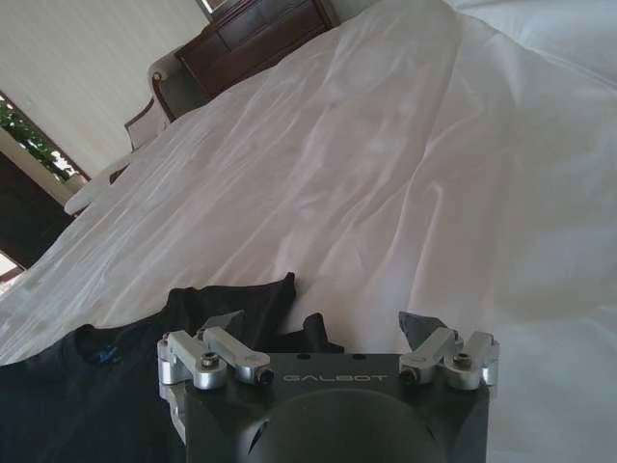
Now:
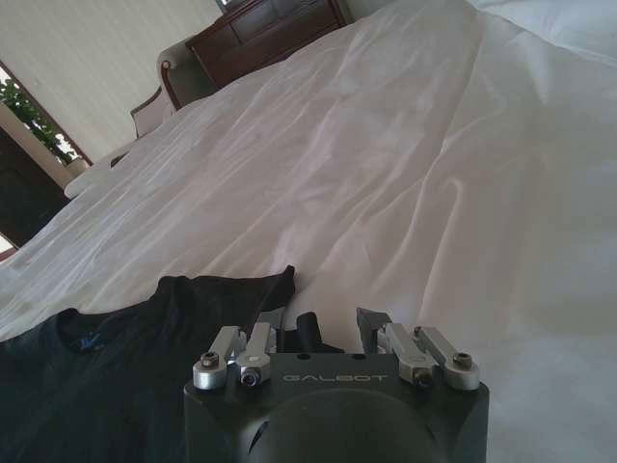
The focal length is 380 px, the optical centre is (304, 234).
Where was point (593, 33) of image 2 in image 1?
[557, 38]
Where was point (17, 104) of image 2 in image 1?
[12, 125]
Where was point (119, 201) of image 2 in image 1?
[122, 216]
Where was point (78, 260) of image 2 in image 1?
[88, 278]
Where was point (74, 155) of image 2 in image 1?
[71, 171]
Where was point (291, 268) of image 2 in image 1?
[291, 274]
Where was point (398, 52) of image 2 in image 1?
[382, 57]
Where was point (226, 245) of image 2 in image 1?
[229, 255]
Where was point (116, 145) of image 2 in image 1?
[112, 159]
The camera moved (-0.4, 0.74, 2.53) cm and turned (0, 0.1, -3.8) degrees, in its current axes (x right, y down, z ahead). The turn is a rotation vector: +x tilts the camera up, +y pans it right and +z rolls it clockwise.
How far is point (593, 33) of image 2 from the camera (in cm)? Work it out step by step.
In image 1: (557, 38)
Lens distortion: small
Without the rotation = (557, 38) rotated by (0, -0.1, 3.8) degrees = (568, 55)
Parallax in x = 568 - 593 = -25 px
Pixels from centre = 568 - 304 = 264 px
Depth = (focal length · move right - pixels from centre · move ahead) / parallax = (380 · (-0.4) - 264 · 2.53) / (-25) = (-152 - 667.92) / (-25) = -819.92 / (-25) = 32.8 cm
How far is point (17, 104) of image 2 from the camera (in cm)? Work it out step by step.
In image 1: (12, 125)
Lens distortion: small
Without the rotation = (12, 125) rotated by (0, -0.1, 3.8) degrees = (19, 106)
Parallax in x = 19 - 17 = 2 px, too small to triangulate
Depth ≈ 446.1 cm
